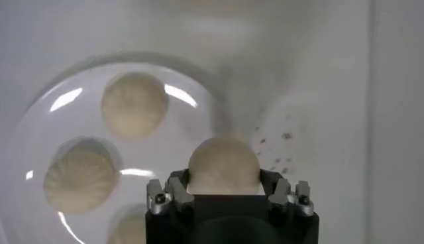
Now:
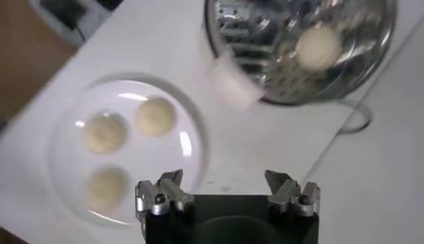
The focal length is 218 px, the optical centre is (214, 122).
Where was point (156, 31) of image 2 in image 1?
[54, 13]
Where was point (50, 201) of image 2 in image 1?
out of view
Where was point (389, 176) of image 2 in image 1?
[406, 86]
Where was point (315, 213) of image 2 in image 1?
on the gripper
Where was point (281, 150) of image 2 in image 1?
[272, 105]
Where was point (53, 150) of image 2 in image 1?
out of view
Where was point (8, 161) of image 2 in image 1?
out of view
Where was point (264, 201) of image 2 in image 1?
on the gripper
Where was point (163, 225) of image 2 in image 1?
on the gripper
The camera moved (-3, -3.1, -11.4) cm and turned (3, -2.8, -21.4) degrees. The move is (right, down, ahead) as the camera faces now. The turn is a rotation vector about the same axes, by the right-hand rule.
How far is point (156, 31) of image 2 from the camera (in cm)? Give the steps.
Match in image 1: (54, 13)
Lens distortion: small
Corrected for the turn = (54, 13) rotated by (-3, 2.8, 21.4) degrees = (119, -16)
Shift in y = -16 − 31 = -47 px
Pixels from centre = -16 − 122 = -138 px
Depth = (focal length × move down − pixels from centre × move ahead) ÷ shift = (218 × (-3.1) − (-138) × (-11.4)) ÷ (-47) = (-675.8 − 1573.2) ÷ (-47) = -2249 ÷ (-47) = 47.9 cm
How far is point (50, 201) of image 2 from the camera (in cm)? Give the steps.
Match in image 1: out of view, so can't triangulate
Estimated depth ≈ 43.4 cm
